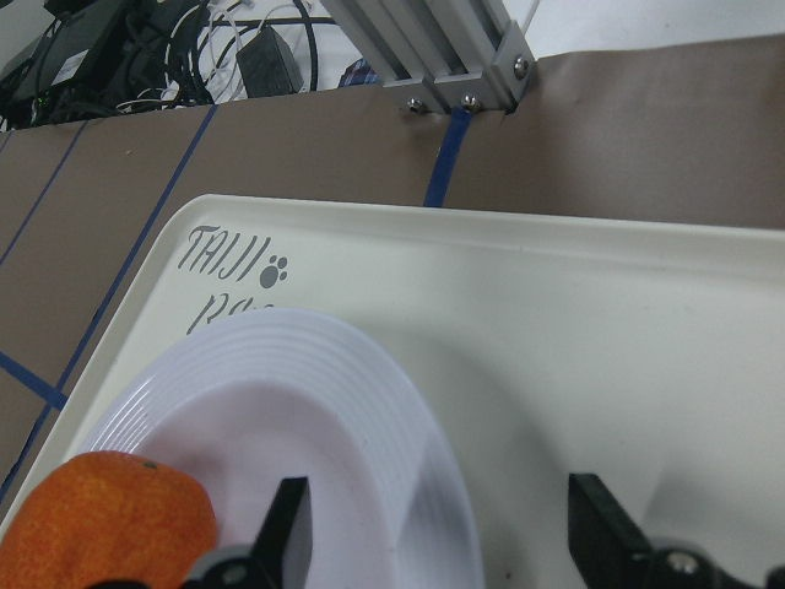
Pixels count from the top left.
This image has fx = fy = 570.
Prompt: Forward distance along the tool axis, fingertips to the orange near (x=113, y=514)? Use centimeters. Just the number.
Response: 2.4

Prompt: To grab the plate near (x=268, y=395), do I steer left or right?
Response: left

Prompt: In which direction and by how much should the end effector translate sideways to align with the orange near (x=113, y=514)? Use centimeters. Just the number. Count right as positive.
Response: -10.4

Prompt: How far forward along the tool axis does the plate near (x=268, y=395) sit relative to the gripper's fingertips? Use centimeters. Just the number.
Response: 6.3

